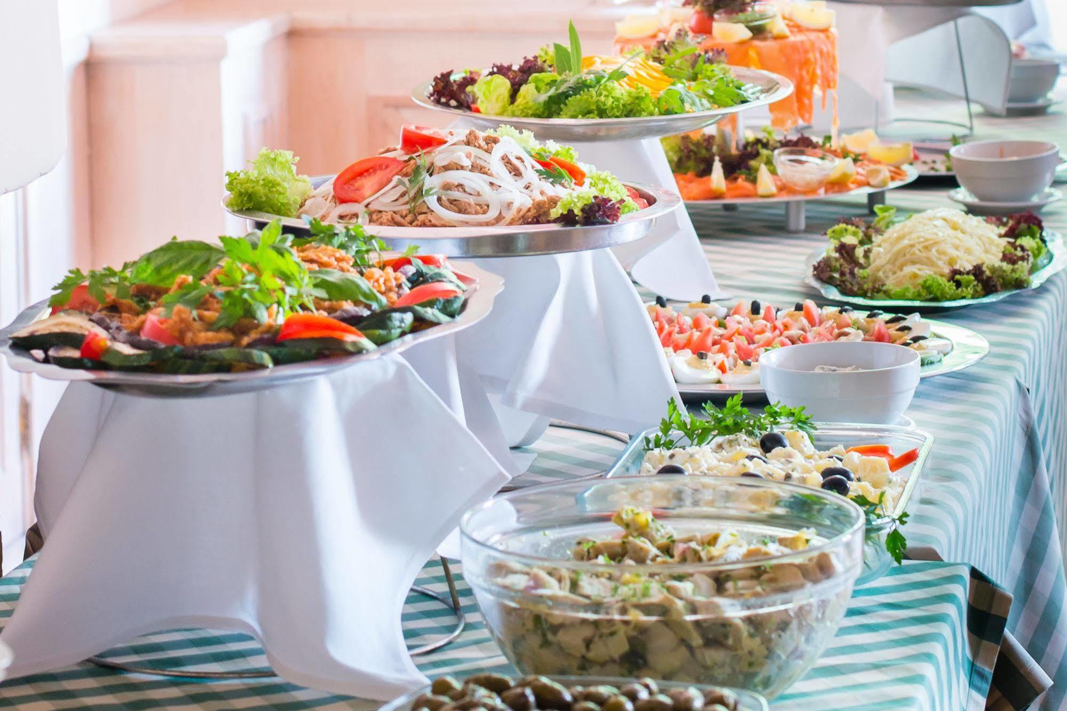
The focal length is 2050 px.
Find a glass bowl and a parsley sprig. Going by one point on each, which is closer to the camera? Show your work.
Glass bowl: pixel (663, 597), depth: about 126.1 cm
Parsley sprig: pixel (724, 423), depth: about 167.4 cm
Comparison: 126.1 < 167.4
Closer: glass bowl
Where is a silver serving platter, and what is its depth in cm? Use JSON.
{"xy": [507, 232], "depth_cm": 164.1}
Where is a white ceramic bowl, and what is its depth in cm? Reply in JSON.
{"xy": [843, 387], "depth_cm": 177.5}
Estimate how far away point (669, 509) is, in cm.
140.2
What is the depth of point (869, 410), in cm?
178.5
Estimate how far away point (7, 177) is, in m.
1.327
